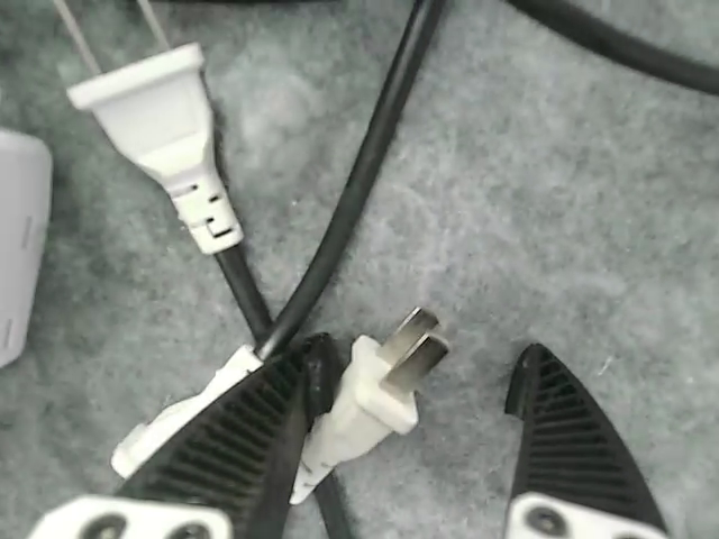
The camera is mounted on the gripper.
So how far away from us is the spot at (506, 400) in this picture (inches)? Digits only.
4.7
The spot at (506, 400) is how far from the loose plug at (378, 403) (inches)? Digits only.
1.4
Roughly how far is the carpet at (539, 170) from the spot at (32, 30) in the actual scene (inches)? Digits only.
4.2
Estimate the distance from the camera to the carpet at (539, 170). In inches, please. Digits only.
4.3
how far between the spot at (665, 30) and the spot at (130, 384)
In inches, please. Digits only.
5.5
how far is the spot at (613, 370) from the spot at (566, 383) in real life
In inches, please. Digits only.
0.8
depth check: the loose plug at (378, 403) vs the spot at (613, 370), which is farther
spot at (613, 370)
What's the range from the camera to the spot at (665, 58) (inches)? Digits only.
4.1
